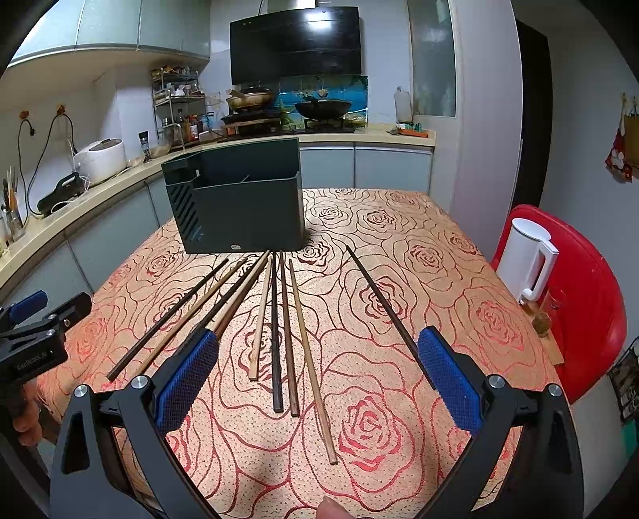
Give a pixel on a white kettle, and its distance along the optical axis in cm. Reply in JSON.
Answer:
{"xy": [527, 260], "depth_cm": 47.6}

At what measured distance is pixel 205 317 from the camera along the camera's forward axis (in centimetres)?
25.9

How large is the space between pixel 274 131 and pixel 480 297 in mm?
1292

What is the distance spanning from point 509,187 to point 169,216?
58.87 inches

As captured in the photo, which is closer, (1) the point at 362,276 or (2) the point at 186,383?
(2) the point at 186,383

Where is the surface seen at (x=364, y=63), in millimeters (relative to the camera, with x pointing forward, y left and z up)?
(1193, -304, 1302)

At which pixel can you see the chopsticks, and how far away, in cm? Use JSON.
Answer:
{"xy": [275, 328], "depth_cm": 24.8}

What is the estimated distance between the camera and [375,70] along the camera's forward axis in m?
1.212

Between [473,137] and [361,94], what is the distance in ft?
3.091

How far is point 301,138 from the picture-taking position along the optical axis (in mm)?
1057

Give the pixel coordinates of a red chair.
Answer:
(591, 304)

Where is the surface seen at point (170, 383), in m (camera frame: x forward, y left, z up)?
(0.066, 0.051, -0.042)

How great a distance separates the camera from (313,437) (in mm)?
152

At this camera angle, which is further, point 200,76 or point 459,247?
point 200,76

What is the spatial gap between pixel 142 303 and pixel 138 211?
2.297 ft

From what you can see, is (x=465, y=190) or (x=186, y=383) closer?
(x=186, y=383)

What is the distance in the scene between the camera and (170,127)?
1.143 m

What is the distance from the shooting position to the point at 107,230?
0.604 metres

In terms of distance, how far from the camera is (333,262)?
347 millimetres

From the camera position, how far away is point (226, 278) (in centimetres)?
32.1
